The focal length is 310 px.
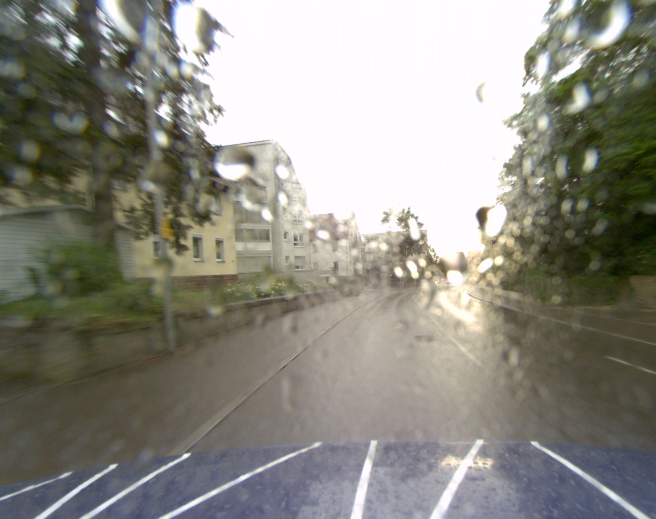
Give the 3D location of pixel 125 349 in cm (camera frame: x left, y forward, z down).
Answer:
(342, 591, 158)

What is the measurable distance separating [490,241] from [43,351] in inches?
1617

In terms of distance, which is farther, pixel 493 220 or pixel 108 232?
pixel 493 220

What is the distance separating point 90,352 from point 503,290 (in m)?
23.1

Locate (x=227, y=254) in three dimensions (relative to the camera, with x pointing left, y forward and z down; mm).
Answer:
(6131, 21251, -239)

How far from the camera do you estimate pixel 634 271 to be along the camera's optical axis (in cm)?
1116

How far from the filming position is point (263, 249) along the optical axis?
33.2m

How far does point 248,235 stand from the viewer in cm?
3413

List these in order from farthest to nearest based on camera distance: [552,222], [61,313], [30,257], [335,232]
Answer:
[335,232], [552,222], [30,257], [61,313]

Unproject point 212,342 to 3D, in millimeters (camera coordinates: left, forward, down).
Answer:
(2920, 8593, 2198)

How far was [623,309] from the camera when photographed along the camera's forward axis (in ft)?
34.7

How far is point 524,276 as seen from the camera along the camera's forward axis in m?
15.4

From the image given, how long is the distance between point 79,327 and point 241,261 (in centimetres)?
2706

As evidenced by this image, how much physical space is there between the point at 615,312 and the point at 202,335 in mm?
13946

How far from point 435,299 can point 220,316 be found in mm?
17752

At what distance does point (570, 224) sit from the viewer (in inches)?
535

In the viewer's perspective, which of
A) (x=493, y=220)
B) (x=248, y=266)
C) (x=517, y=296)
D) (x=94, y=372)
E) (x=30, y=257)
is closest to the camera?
(x=94, y=372)

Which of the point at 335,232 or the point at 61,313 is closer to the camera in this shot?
the point at 61,313

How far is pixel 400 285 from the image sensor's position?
5100cm

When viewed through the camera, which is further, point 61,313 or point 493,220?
point 493,220

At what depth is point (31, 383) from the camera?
5176 millimetres

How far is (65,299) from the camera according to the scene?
6.56 meters

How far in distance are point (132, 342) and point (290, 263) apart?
3075 cm
